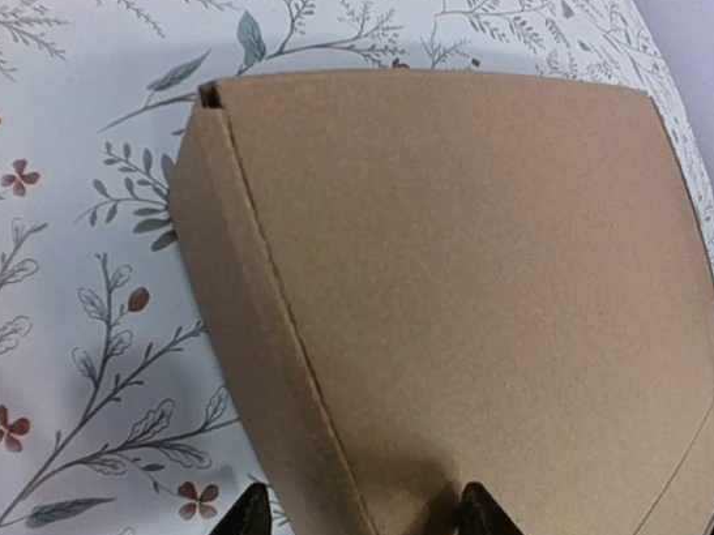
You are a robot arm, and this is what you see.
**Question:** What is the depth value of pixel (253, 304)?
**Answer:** Approximately 3.3 inches.

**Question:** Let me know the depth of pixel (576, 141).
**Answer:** Approximately 5.8 inches.

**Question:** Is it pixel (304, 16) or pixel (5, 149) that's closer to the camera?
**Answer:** Pixel (5, 149).

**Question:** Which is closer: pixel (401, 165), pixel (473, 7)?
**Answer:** Pixel (401, 165).

